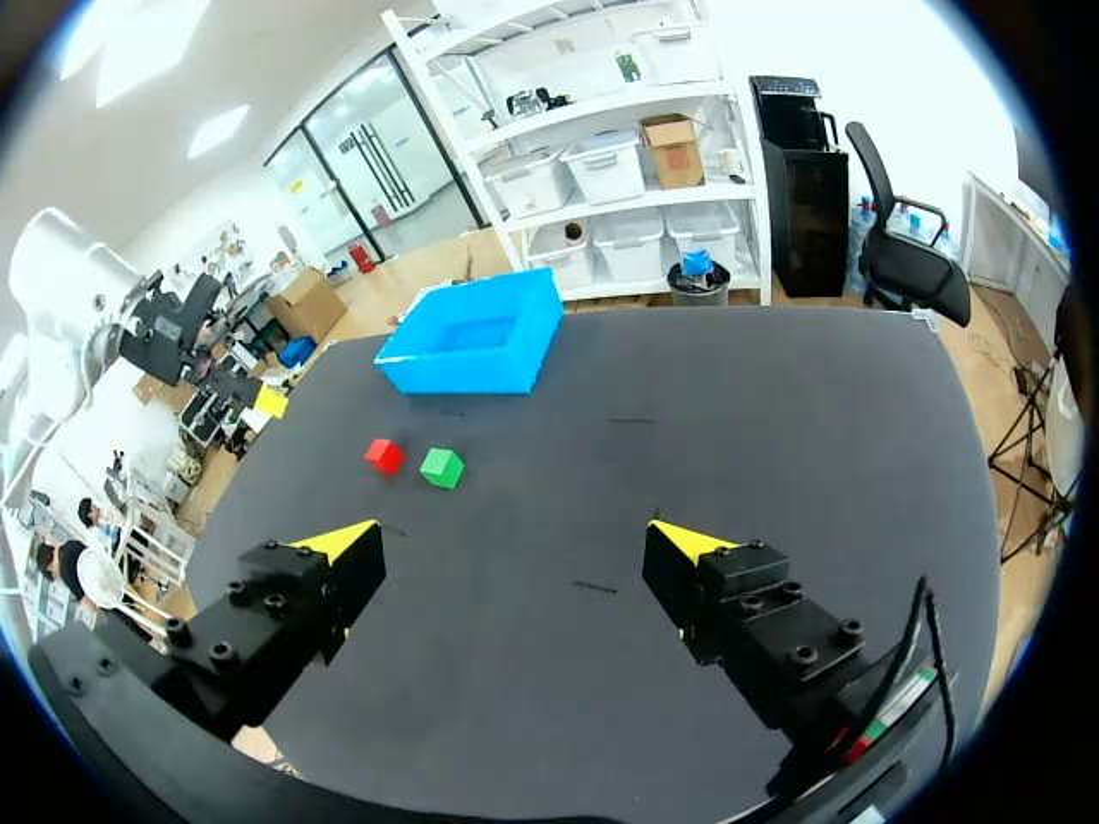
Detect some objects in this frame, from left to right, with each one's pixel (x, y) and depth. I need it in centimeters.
- blue plastic bin: [296, 352], 286.9 cm
- cardboard box: [309, 306], 298.2 cm
- red cube: [387, 457], 40.7 cm
- green cube: [443, 469], 35.2 cm
- blue plastic bin: [491, 335], 52.8 cm
- white storage bin: [536, 182], 124.7 cm
- white storage bin: [570, 261], 152.0 cm
- white storage bin: [605, 167], 108.2 cm
- white storage bin: [629, 241], 135.4 cm
- white metal shelf: [655, 196], 112.7 cm
- cardboard box: [672, 139], 94.1 cm
- white storage bin: [713, 227], 127.6 cm
- trash can: [715, 290], 115.5 cm

